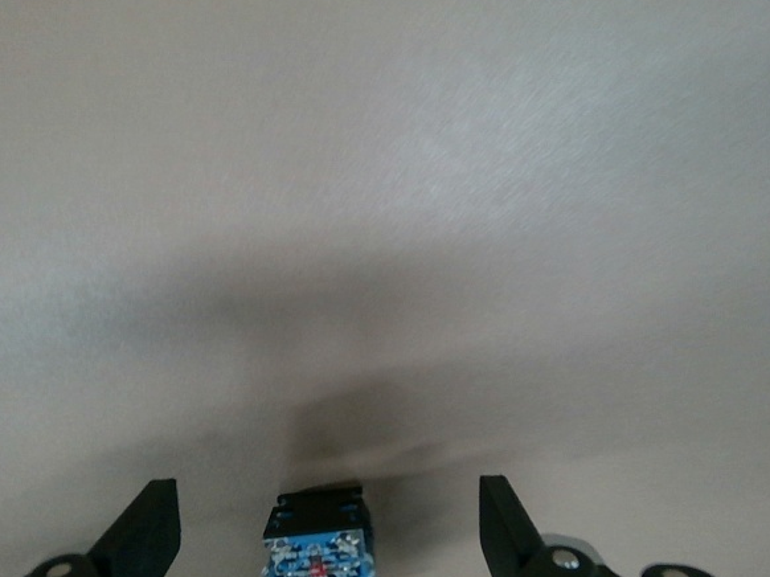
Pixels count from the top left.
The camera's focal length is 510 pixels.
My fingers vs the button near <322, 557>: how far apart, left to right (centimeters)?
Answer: left by 0.2
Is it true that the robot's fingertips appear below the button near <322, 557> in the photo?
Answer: no
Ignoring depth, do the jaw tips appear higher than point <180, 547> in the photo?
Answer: yes
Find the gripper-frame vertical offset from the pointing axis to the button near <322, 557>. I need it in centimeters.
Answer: down by 2.3
